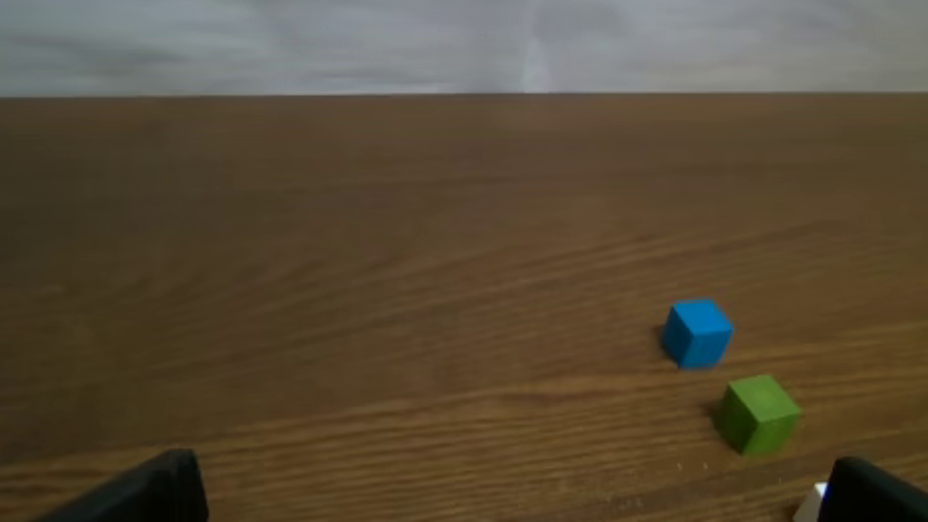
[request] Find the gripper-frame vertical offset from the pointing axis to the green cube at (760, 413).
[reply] Move the gripper 13.1 centimetres down.
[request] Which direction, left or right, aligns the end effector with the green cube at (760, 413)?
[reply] For the green cube at (760, 413), it's right.
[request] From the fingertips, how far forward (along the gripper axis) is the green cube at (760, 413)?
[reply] 17.9 centimetres.
